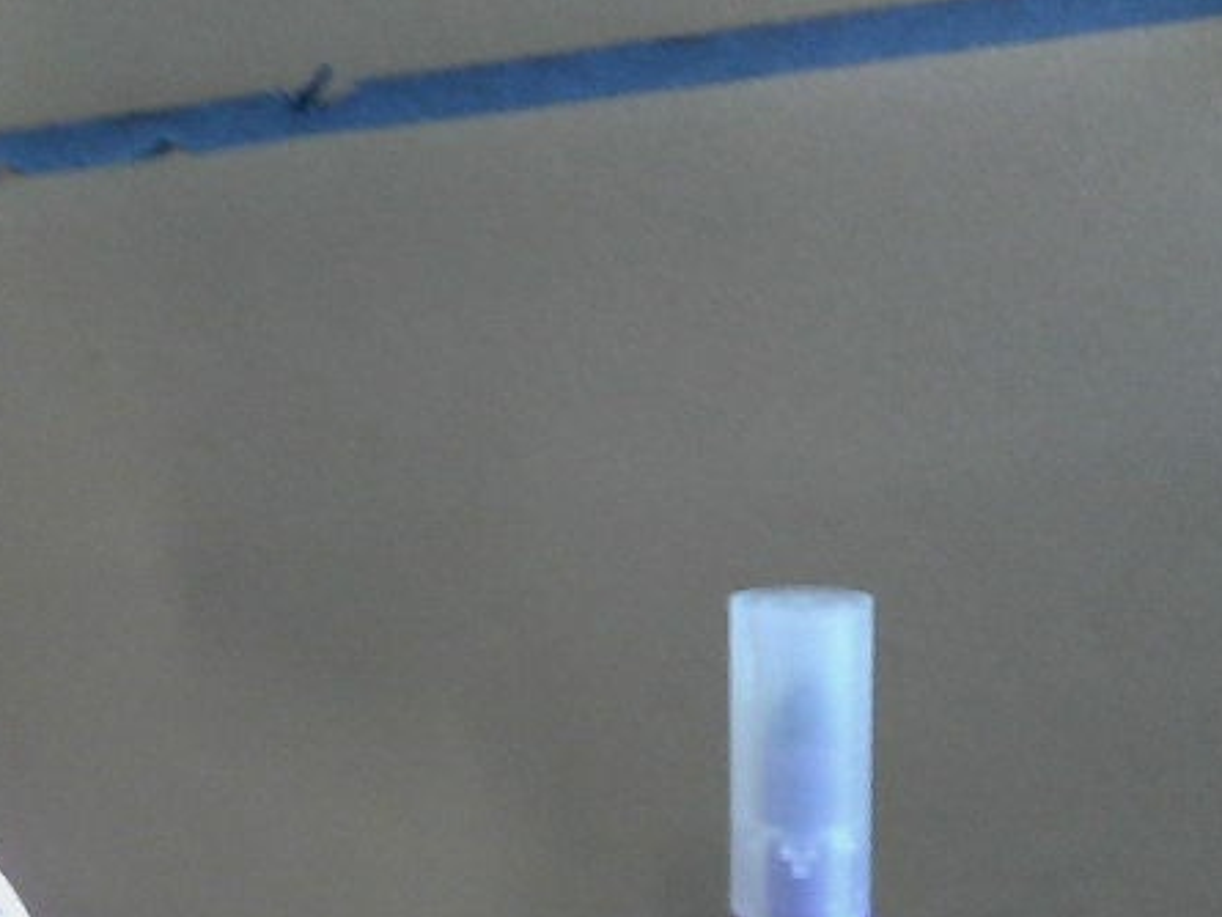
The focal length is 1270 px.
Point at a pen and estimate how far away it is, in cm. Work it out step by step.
Position in the image: (797, 641)
Edge pixels: (731, 896), (869, 896)
Apparent size = 869 − 731 = 138 px
Actual size ≈ 1.4 cm
Depth = focal length × actual size / apparent size = 1270 × 1.4 / 138 = 12.9 cm
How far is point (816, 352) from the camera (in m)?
0.239
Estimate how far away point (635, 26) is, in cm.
24.4
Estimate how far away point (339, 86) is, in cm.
25.1
